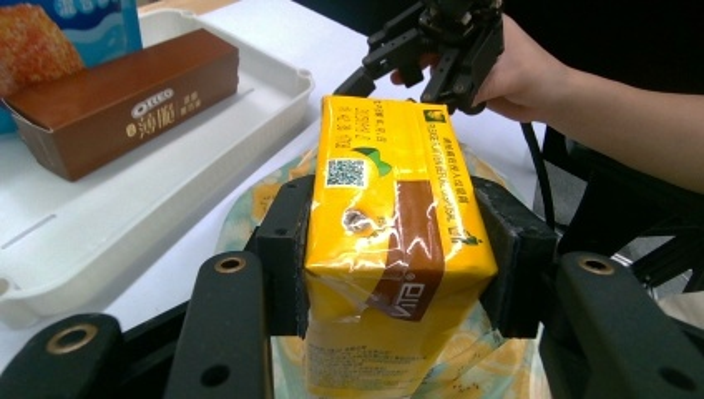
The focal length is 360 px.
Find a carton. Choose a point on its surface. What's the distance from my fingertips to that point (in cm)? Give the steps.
Where the fingertips would meet: pixel (384, 205), depth ~ 11.2 cm
Carton: pixel (402, 265), depth ~ 7.6 cm
Ahead = object depth - fingertip depth = 7.6 - 11.2 = -3.6 cm
Right of the fingertips ~ 0.1 cm
Down from the fingertips ~ 1.2 cm
Distance = sqrt(ahead**2 + right**2 + down**2) = sqrt((-3.6)**2 + 0.1**2 + 1.2**2) = 3.8 cm
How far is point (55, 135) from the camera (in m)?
0.24
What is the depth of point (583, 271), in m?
0.07
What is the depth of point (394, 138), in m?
0.10
